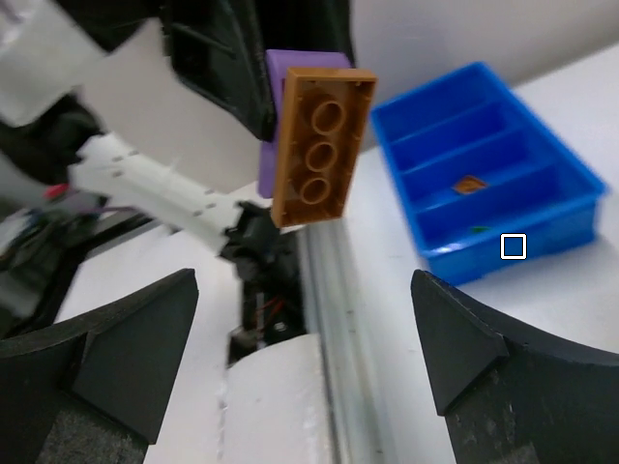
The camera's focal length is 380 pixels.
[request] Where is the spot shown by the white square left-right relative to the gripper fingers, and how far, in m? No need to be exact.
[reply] right by 0.22
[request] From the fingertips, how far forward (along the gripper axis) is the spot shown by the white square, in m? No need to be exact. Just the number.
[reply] 0.17
